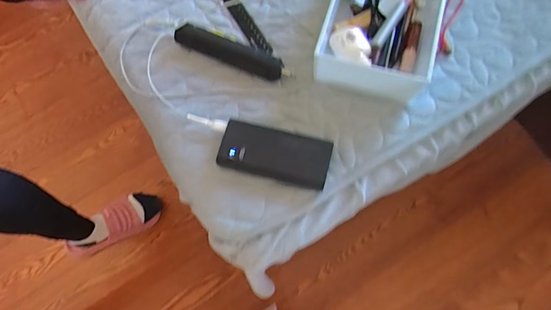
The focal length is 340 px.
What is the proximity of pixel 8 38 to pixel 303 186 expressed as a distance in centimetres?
107.7

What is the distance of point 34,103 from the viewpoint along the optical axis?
3.281 feet

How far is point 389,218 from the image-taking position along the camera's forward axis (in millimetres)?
881

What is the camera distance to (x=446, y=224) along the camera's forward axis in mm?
878

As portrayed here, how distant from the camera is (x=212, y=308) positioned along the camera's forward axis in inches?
33.17

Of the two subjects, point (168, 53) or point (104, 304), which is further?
point (104, 304)

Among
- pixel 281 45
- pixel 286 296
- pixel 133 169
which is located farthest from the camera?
pixel 133 169

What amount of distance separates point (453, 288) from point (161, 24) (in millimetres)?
865

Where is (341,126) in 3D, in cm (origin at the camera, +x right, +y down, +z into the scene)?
(9.0, -3.9, 46.9)

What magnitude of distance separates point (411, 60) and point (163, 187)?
0.690 metres

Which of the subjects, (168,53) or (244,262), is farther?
(168,53)

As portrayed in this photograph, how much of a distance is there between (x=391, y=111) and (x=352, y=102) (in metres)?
0.054

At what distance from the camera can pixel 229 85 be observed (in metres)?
0.489

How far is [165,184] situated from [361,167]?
24.65 inches

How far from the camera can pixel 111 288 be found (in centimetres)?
87.0

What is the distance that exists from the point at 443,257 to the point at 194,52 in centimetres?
76.4

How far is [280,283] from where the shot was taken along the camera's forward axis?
2.788 feet

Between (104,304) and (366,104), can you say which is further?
(104,304)

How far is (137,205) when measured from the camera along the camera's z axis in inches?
34.32

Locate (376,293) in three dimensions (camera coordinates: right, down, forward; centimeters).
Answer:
(24.6, 33.6, 83.2)

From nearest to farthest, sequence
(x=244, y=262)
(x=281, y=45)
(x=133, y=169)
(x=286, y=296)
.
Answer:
(x=244, y=262) → (x=281, y=45) → (x=286, y=296) → (x=133, y=169)

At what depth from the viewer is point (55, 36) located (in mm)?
1008

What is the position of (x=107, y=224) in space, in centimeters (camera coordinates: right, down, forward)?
(-41.5, 17.0, 84.5)
